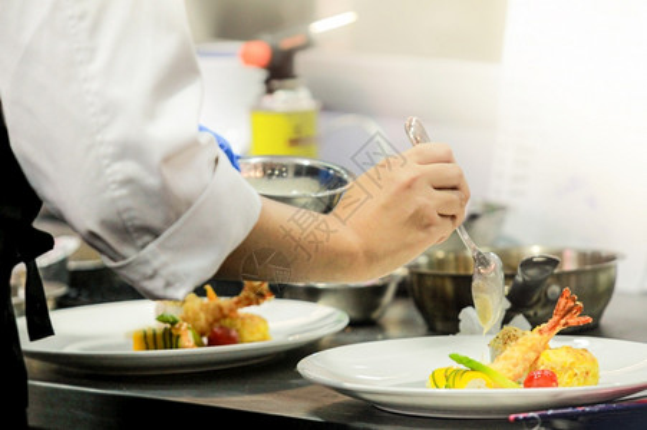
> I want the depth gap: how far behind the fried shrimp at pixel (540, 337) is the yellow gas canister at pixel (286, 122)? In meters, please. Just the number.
0.69
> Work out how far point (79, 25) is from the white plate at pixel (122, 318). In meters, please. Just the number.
0.54
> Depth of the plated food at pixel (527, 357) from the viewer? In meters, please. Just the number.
1.35
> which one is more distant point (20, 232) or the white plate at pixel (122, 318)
white plate at pixel (122, 318)
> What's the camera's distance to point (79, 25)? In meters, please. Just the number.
1.21
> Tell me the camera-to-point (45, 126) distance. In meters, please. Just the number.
1.21
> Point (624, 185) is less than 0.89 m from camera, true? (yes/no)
no
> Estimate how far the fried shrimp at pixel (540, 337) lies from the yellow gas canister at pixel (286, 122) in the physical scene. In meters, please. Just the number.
0.75
